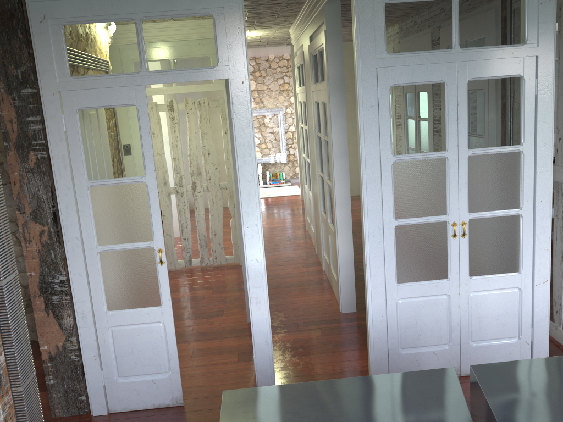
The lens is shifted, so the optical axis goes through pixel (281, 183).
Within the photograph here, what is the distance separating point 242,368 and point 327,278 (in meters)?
1.93

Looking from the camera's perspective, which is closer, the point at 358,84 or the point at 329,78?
the point at 358,84

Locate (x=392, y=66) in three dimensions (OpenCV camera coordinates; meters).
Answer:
(0.69, -0.73, 3.05)

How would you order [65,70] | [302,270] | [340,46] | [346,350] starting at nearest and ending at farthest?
[65,70] → [346,350] → [340,46] → [302,270]

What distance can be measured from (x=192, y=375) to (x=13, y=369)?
218 centimetres

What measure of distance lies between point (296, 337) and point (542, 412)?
2392mm

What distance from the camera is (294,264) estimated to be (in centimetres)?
602

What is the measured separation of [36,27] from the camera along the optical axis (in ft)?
9.45

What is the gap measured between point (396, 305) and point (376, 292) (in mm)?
184

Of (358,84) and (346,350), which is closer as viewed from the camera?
(358,84)

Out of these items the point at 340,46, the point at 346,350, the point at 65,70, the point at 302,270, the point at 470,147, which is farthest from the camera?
the point at 302,270

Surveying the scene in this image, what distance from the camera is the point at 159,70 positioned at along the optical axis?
2987 millimetres

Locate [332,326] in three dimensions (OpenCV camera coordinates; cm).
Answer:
(45, 127, 434)

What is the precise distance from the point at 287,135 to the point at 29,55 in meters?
8.75

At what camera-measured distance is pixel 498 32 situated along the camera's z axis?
10.1 feet

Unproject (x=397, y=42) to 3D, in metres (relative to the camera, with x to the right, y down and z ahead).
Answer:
(0.73, -0.88, 3.04)

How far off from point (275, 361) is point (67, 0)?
2.93 meters

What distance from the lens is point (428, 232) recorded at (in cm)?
327

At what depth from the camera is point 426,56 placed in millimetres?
3044

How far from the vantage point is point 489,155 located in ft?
10.5

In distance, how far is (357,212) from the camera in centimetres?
838

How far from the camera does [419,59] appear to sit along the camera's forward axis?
3.04 m

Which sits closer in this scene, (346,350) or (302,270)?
(346,350)
